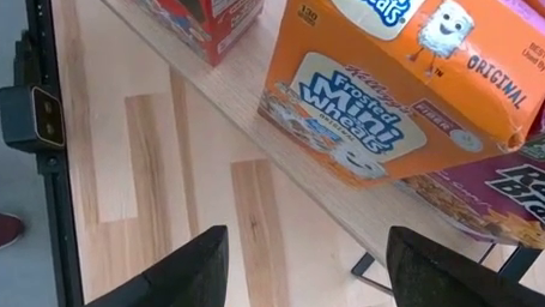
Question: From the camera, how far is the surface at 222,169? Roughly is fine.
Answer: 36 centimetres

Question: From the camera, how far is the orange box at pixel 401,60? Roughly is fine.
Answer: 10 centimetres

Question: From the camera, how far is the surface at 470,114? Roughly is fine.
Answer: 10 centimetres

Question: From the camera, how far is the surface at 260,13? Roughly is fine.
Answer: 22 centimetres

